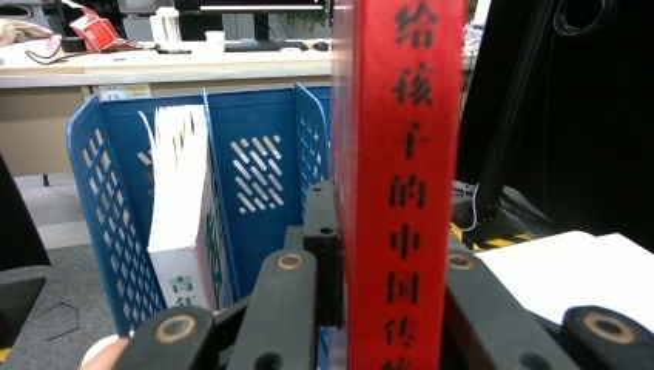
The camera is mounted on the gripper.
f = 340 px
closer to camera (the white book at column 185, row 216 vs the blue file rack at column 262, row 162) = white book
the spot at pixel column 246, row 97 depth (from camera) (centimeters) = 31
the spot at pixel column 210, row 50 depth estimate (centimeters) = 150
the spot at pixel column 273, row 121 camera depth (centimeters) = 32
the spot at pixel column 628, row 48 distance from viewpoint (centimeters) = 103
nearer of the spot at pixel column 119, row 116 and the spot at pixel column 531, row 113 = spot at pixel column 119, row 116
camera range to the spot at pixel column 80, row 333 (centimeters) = 110
